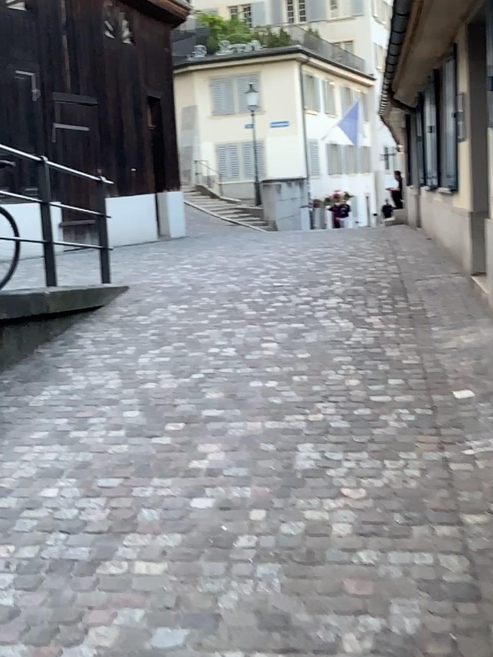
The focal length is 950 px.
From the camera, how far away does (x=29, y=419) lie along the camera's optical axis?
4.67 meters

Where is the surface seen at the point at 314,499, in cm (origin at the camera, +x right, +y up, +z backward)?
(25, -62, -356)

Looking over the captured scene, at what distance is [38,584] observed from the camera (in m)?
3.03

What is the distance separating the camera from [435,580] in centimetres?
294

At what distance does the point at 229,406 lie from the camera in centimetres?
478

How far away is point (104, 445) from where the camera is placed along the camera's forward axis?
4.25 metres

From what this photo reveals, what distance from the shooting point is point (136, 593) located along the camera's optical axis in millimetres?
2945

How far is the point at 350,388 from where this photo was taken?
501cm

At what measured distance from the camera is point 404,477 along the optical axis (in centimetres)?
372

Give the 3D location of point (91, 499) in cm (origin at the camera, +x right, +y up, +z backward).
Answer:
(-59, -64, -366)

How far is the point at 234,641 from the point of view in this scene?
2.65m
